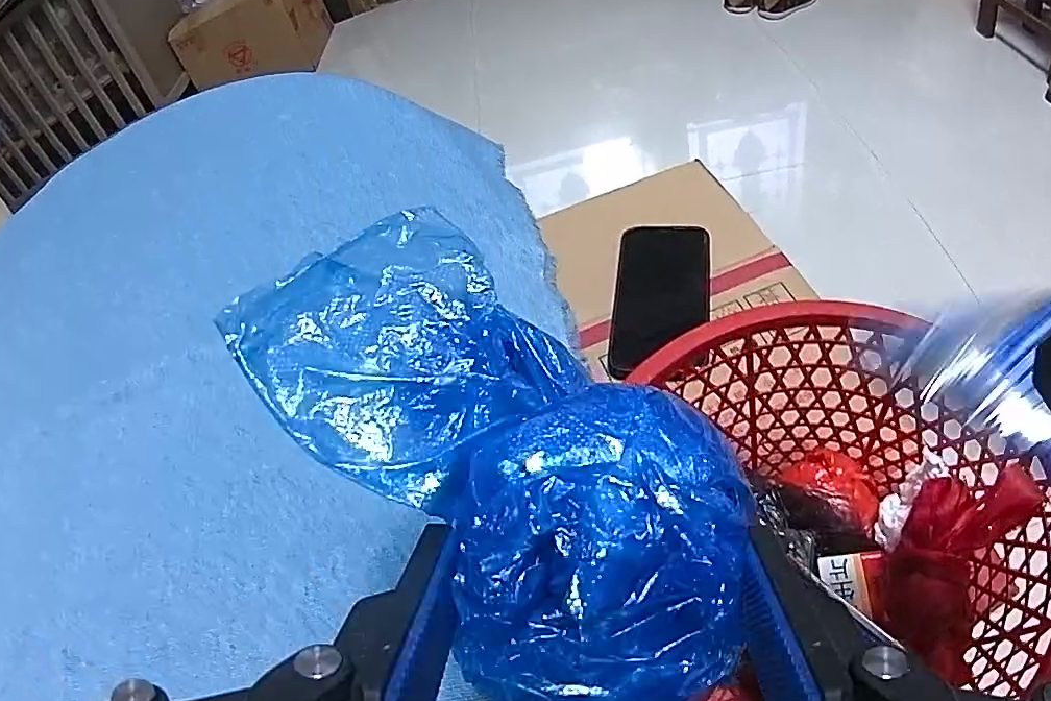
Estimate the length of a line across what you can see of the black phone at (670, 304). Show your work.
Actual size ≈ 7.5 cm
Opposite edges: (613, 298), (711, 309)
Apparent size = sqrt((711 - 613)^2 + (309 - 298)^2) = 99 px
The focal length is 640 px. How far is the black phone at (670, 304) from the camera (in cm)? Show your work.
Distance from the camera = focal length * actual size / apparent size = 640 * 7.5 / 99 = 48.5 cm
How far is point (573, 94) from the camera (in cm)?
149.1
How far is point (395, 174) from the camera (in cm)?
35.1
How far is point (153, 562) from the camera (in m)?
0.234
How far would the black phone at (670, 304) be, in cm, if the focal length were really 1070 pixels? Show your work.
Distance from the camera = focal length * actual size / apparent size = 1070 * 7.5 / 99 = 81.1 cm
